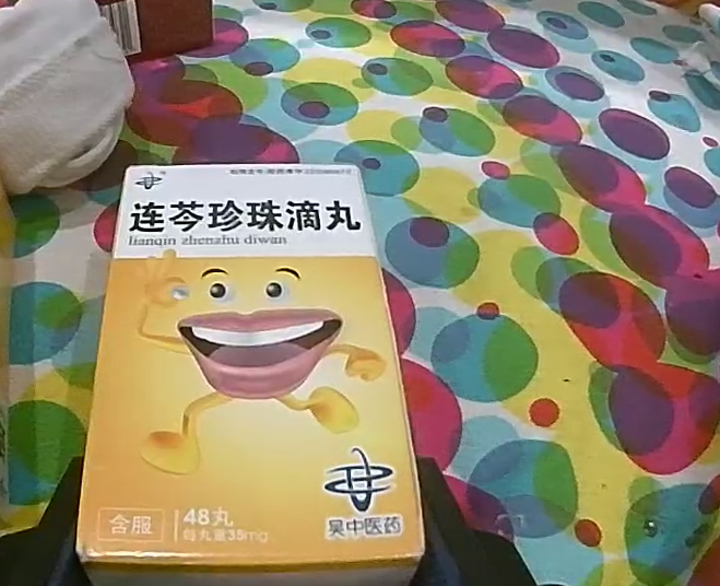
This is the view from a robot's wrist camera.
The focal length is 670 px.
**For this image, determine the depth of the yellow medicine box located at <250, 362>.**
Approximately 10.3cm

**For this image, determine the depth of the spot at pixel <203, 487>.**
Approximately 9.0cm

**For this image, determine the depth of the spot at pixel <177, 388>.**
Approximately 9.9cm

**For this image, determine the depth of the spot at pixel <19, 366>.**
Approximately 12.1cm

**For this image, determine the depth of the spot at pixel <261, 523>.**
Approximately 8.7cm

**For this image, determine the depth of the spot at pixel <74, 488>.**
Approximately 9.1cm

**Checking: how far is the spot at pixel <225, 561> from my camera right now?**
Approximately 8.3cm

